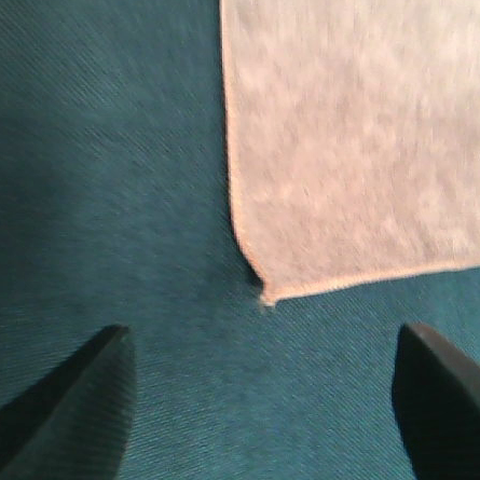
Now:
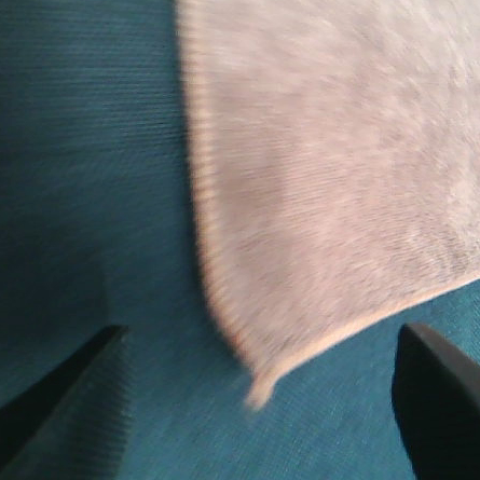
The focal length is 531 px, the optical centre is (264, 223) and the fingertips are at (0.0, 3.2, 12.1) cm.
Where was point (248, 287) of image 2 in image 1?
[262, 232]
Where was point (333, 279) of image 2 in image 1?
[326, 243]
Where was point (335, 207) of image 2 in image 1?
[327, 191]
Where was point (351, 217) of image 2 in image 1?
[339, 200]
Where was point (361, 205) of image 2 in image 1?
[347, 193]
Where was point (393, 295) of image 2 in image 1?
[374, 264]
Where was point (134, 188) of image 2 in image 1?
[181, 156]
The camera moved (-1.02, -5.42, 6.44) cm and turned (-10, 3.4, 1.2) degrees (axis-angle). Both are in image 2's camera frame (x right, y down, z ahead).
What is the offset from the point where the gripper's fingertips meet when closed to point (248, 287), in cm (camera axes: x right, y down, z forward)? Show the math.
Match in image 1: (262, 232)
Lens distortion: small
With the camera's turn undone = (262, 232) rotated by (10, -3.4, -1.2) degrees = (229, 139)
Shift in y = 139 − 287 = -148 px
Pixels from centre = 139 − 223 = -84 px
Depth = (focal length × move down − pixels from centre × move ahead) / shift = (531 × (-5.42) − (-84) × 6.44) / (-148) = (-2878.02 − (-540.96)) / (-148) = -2337.06 / (-148) = 15.8 cm
Right of the camera = (x − centre x) × depth / focal length = (248 − 264) × 15.8 / 531 = -0.5 cm
Down from the camera = (y − centre y) × depth / focal length = (287 − 223) × 15.8 / 531 = 1.9 cm
From the fingertips = (right, down, depth) − fingertips = (-0.5, 1.9, 15.8) − (0.0, 3.2, 12.1) = (-0.5, -1.3, 3.7) cm
Between the fingers? no
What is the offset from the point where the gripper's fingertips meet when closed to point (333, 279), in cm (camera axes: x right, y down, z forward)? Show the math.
Match in image 1: (326, 243)
Lens distortion: small
With the camera's turn undone = (326, 243) rotated by (10, -3.4, -1.2) degrees = (294, 149)
Shift in y = 149 − 279 = -130 px
Pixels from centre = 149 − 223 = -74 px
Depth = (focal length × move down − pixels from centre × move ahead) / shift = (531 × (-5.42) − (-74) × 6.44) / (-130) = (-2878.02 − (-476.56)) / (-130) = -2401.46 / (-130) = 18.5 cm
Right of the camera = (x − centre x) × depth / focal length = (333 − 264) × 18.5 / 531 = 2.4 cm
Down from the camera = (y − centre y) × depth / focal length = (279 − 223) × 18.5 / 531 = 2.0 cm
From the fingertips = (right, down, depth) − fingertips = (2.4, 2.0, 18.5) − (0.0, 3.2, 12.1) = (2.4, -1.2, 6.4) cm
Between the fingers? no
